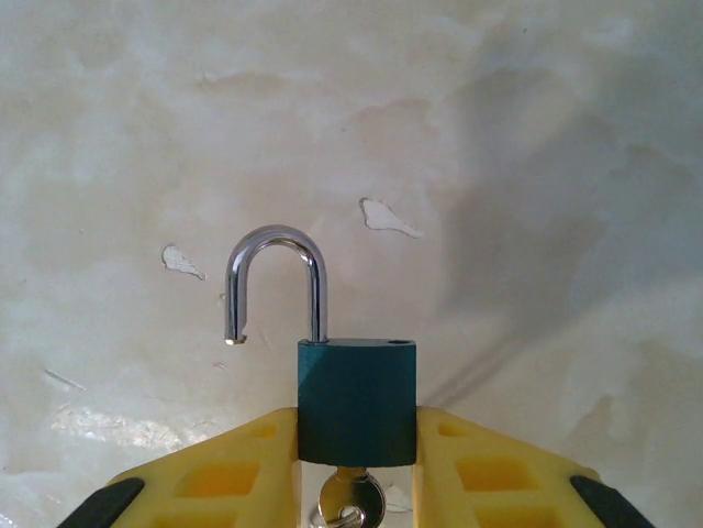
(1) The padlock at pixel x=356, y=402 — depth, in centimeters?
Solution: 8.5 cm
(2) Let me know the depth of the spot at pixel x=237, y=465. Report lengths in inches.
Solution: 2.8 in
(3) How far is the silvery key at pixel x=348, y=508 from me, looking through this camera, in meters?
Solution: 0.089 m
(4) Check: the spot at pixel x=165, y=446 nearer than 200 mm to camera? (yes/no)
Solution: yes
